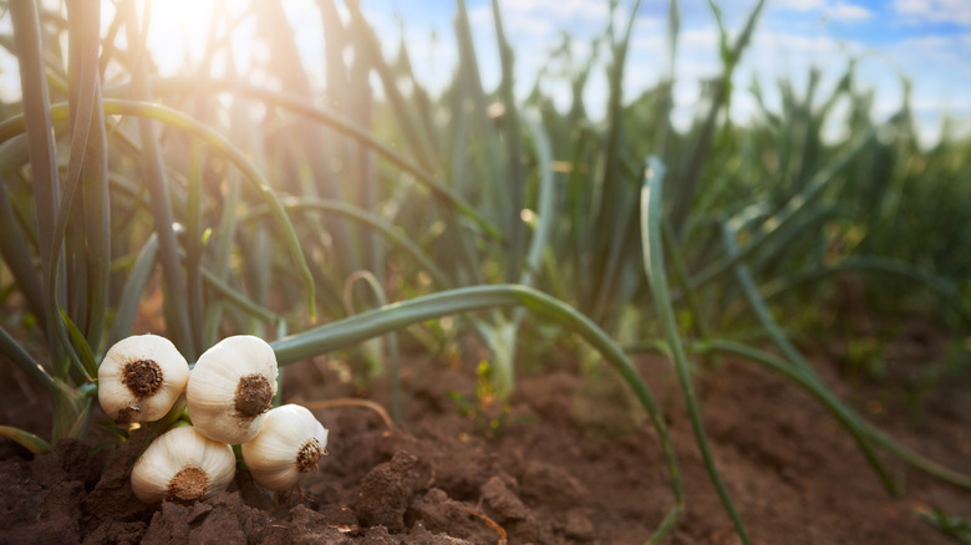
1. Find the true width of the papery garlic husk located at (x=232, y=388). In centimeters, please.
5.4 centimeters
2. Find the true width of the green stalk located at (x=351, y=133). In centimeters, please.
1.0 centimeters
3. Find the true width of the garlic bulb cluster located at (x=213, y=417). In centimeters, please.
11.8 centimeters
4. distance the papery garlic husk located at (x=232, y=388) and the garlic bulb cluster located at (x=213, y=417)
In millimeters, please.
17 millimeters
